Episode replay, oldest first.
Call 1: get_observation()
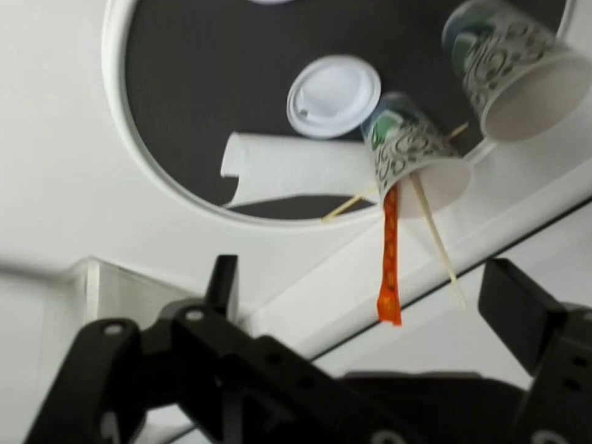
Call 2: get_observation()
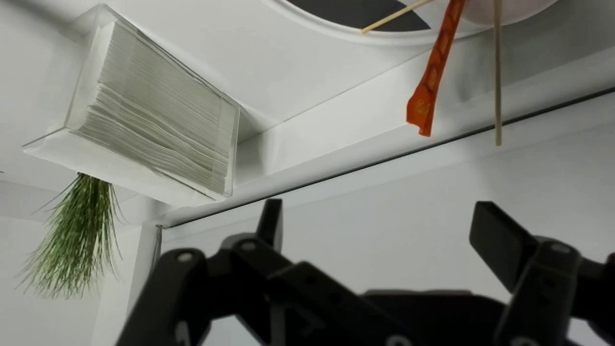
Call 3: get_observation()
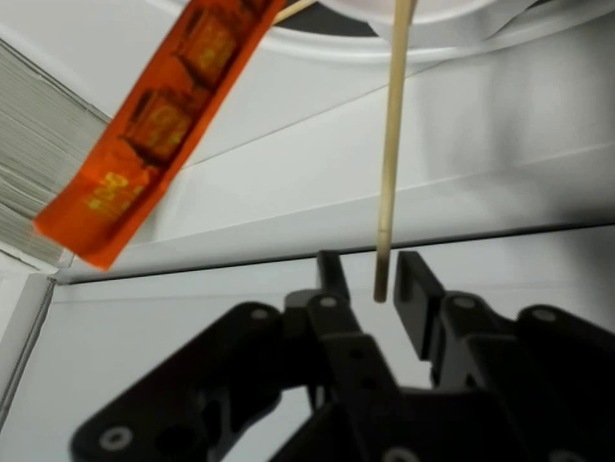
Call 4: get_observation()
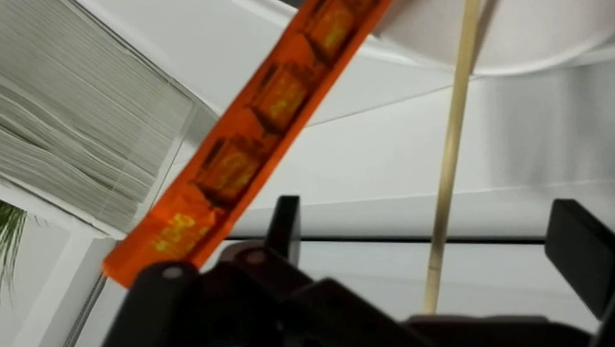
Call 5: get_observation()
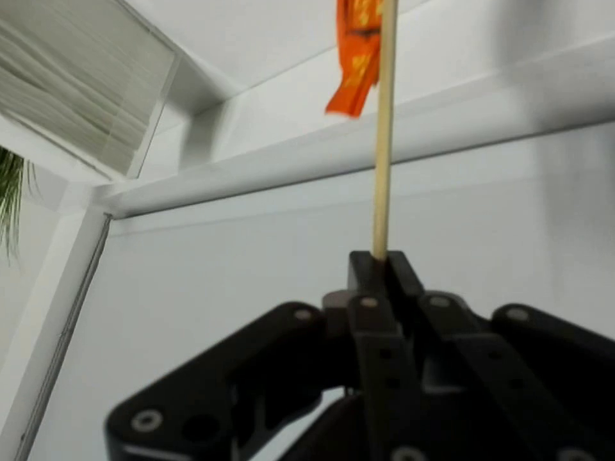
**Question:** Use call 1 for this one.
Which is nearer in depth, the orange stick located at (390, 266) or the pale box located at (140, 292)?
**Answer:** the orange stick

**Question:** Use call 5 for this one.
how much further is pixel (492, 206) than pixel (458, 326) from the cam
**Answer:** 0.274 m

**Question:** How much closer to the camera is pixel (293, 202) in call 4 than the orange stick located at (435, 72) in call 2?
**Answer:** 0.101 m

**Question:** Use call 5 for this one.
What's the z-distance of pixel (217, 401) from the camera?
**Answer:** 0.090 m

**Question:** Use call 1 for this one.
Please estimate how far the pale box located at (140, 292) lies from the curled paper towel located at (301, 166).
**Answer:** 0.325 m

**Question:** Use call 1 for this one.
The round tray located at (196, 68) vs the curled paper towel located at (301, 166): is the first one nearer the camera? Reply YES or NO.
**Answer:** YES

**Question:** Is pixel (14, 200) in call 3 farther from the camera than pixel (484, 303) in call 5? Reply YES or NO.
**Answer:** YES

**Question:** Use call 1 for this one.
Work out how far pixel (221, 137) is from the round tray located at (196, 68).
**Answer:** 0.085 m

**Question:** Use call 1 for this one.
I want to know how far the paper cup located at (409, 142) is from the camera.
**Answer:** 0.409 m

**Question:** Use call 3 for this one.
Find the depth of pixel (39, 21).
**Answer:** 0.388 m

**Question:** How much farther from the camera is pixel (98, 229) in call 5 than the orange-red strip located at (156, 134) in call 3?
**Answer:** 0.932 m

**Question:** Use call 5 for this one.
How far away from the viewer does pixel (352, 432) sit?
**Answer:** 0.084 m

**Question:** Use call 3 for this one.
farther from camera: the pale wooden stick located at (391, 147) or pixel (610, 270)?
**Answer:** pixel (610, 270)

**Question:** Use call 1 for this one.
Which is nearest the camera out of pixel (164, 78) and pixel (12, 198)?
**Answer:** pixel (164, 78)

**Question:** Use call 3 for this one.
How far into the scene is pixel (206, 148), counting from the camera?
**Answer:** 0.543 m

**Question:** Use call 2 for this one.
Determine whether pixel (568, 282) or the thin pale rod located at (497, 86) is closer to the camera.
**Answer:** pixel (568, 282)

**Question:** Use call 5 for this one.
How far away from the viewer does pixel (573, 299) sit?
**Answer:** 0.323 m

